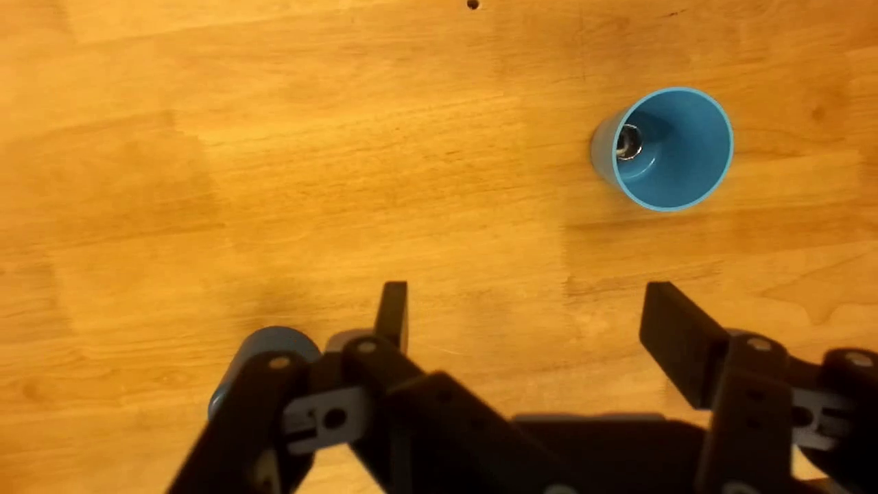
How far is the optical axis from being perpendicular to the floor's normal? 78 deg
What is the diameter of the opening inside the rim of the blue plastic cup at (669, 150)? 6.6 cm
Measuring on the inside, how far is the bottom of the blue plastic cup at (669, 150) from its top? 7.6 cm
